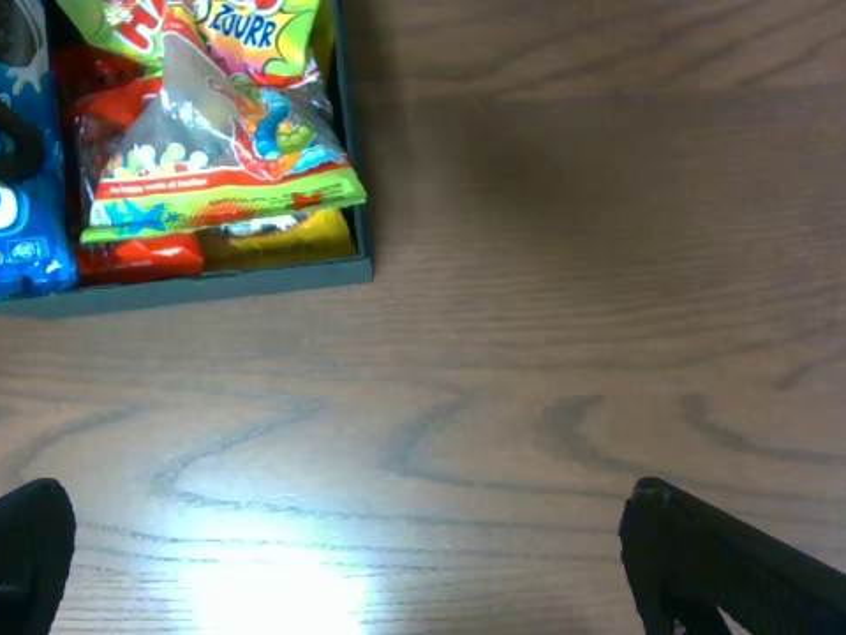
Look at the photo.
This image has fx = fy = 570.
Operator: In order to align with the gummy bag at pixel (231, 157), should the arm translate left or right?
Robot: left
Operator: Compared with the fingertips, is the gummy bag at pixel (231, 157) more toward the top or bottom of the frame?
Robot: top
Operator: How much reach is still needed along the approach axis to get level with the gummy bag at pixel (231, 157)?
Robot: 189 millimetres
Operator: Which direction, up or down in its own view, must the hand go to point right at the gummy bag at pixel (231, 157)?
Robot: up
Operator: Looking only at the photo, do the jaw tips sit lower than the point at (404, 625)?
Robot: no
